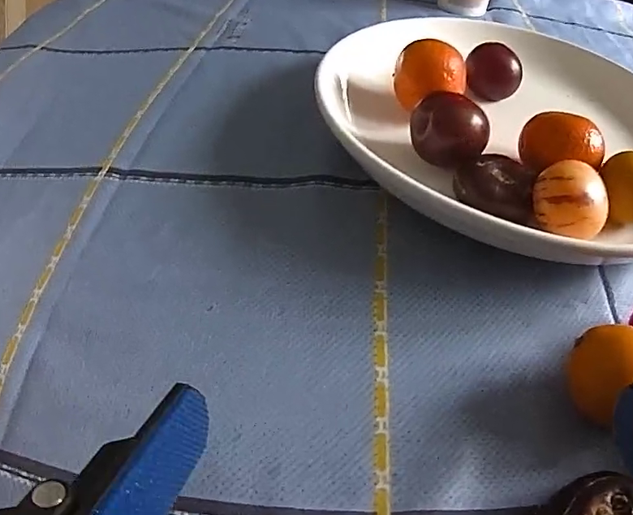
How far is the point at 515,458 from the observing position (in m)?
0.155

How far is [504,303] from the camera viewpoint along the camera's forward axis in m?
0.202

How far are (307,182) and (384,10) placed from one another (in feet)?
0.939

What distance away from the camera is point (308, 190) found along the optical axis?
25.1 cm

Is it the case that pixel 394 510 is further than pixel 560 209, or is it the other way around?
pixel 560 209

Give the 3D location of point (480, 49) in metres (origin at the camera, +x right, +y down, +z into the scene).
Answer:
(0.102, -0.137, 0.293)

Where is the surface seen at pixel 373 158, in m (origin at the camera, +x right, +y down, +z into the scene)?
(0.023, -0.041, 0.206)

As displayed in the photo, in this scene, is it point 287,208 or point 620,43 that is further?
point 620,43

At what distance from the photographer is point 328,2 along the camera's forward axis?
1.510 ft

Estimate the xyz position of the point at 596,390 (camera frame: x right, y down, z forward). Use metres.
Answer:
(0.094, 0.047, 0.147)

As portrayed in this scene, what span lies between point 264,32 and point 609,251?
33.6 centimetres

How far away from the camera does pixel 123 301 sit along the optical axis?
0.670ft

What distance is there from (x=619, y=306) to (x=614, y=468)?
3.23 inches

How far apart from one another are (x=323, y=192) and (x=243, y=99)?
4.29 inches

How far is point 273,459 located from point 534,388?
0.101 meters

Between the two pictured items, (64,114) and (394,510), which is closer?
(394,510)

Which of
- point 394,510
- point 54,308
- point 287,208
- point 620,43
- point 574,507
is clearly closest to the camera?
point 574,507

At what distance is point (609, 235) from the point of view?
0.709 ft

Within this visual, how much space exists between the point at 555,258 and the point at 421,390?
0.079 m

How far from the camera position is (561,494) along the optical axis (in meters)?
0.132

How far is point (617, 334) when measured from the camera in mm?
150

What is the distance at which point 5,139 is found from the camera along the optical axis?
0.946 ft

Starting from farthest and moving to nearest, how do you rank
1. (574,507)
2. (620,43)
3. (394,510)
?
(620,43), (394,510), (574,507)
